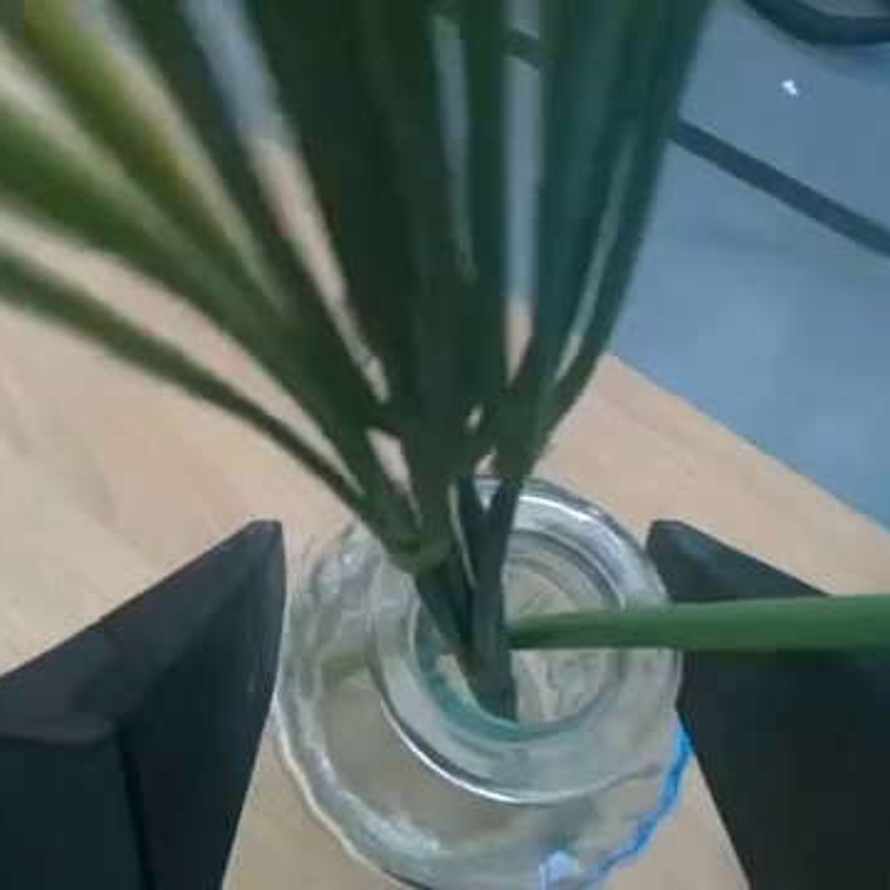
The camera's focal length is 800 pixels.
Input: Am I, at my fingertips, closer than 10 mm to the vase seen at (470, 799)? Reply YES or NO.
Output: NO
